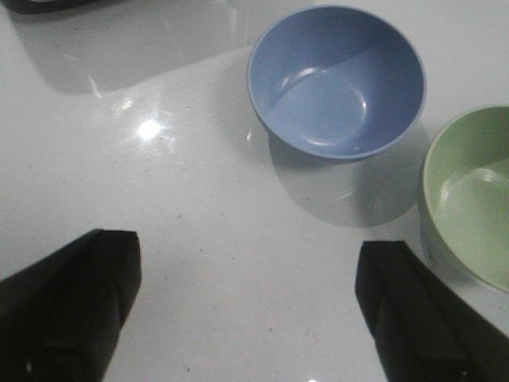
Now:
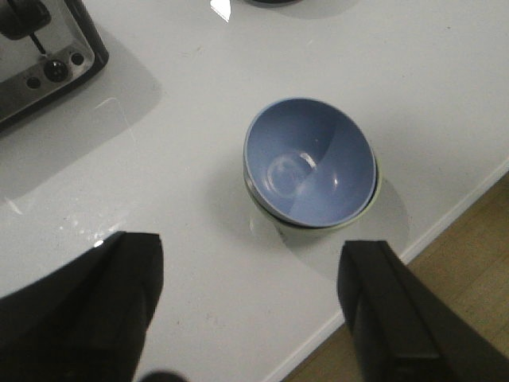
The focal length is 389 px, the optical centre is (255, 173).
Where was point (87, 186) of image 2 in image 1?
[197, 105]
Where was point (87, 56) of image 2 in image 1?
out of view
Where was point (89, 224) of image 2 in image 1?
[190, 155]
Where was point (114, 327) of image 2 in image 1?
on the gripper
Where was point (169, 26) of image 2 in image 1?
out of view
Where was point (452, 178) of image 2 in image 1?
out of view
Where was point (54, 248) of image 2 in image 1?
[143, 172]
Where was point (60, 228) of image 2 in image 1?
[156, 148]
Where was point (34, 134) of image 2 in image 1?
[146, 14]
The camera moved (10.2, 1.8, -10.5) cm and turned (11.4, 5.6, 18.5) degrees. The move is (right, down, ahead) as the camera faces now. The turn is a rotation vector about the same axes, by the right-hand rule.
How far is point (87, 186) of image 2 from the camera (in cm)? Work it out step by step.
Same point in image 1: (197, 105)
Lens distortion: small
Corrected for the turn = (197, 105) rotated by (-11.4, -5.6, -18.5) degrees = (152, 209)
Parallax in x = 152 - 87 = 65 px
Pixels from centre = 152 - 255 = -103 px
Depth = (focal length * move right - pixels from centre * move ahead) / parallax = (389 * 10.2 - (-103) * (-10.5)) / 65 = (3967.8 - 1081.5) / 65 = 2886.3 / 65 = 44.4 cm
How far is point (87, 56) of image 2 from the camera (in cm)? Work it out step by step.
Same point in image 1: out of view, so can't triangulate
Depth: about 50.4 cm
